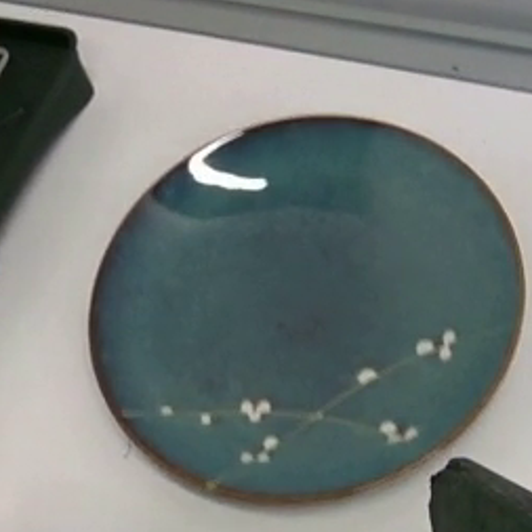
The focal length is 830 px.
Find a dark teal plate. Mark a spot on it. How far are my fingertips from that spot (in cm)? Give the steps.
Where the fingertips would meet: at (182, 478), depth: about 14.9 cm
Dark teal plate: at (310, 308), depth: about 42.1 cm
Forward = object depth - fingertip depth = 42.1 - 14.9 = 27.2 cm
Right of the fingertips: about 5.9 cm
Down from the fingertips: about -4.7 cm
Distance = sqrt(forward^2 + right^2 + down^2) = sqrt(27.2^2 + 5.9^2 + (-4.7)^2) = 28.2 cm
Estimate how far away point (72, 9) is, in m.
0.577
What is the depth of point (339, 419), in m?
0.389
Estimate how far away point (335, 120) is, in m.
0.438
